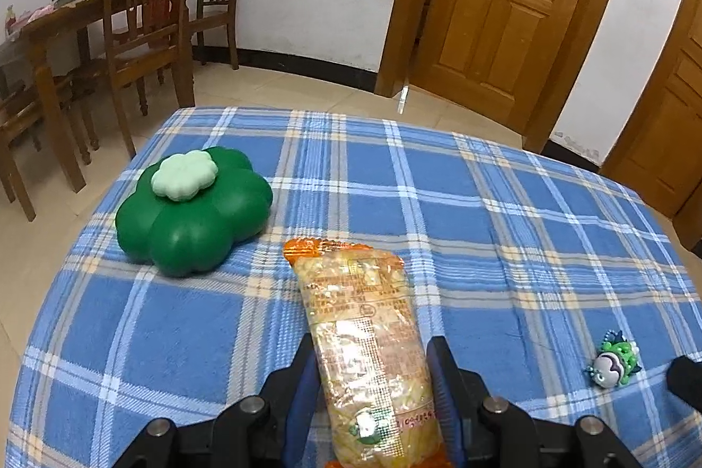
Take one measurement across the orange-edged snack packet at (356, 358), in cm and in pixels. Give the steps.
Actual span ≈ 3.7 cm
Edges: (318, 366), (421, 347)
Apparent span = √((421 - 318)² + (366 - 347)²) = 105 px
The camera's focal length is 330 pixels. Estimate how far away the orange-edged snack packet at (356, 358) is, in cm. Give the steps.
Distance = focal length · actual span / apparent span = 330 · 3.7 / 105 = 11.6 cm
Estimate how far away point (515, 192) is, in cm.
25.5
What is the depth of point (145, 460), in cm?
5.0
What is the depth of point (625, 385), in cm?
15.0
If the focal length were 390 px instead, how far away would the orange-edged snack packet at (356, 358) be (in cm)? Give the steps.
Distance = focal length · actual span / apparent span = 390 · 3.7 / 105 = 13.7 cm
